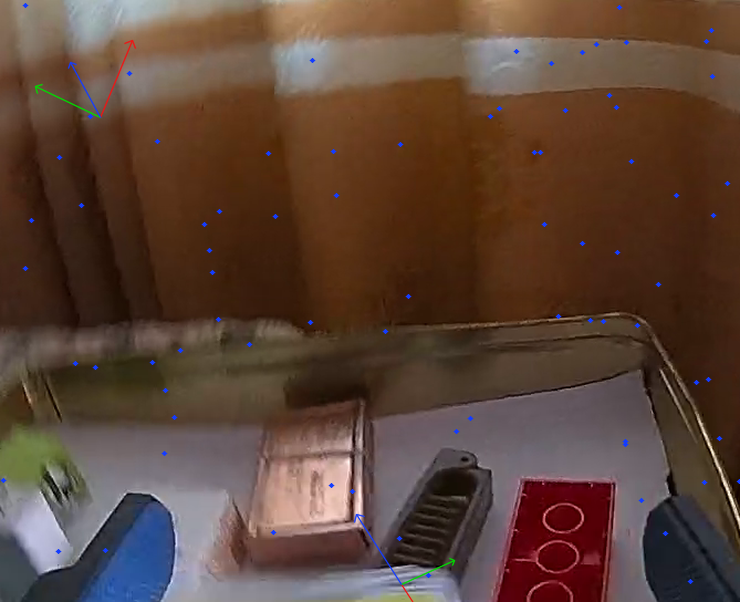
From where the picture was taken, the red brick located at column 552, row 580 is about 7 in away.
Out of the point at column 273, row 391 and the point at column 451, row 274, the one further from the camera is the point at column 451, row 274.
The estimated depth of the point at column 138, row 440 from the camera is 12 in.
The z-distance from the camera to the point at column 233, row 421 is 12 in.
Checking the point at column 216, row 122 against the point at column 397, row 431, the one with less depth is the point at column 397, row 431.
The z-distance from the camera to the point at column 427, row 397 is 11 in.
